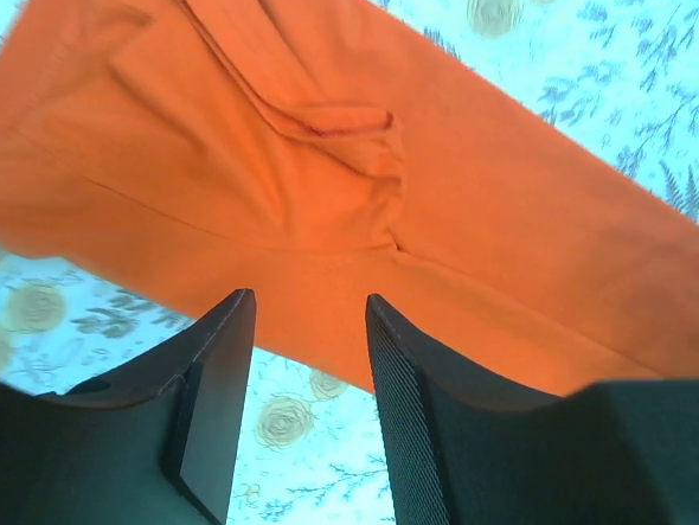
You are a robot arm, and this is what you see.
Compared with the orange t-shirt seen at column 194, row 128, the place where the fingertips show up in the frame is lower.
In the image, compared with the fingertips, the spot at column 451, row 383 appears lower.
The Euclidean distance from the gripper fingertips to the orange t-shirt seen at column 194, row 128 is 142 millimeters.
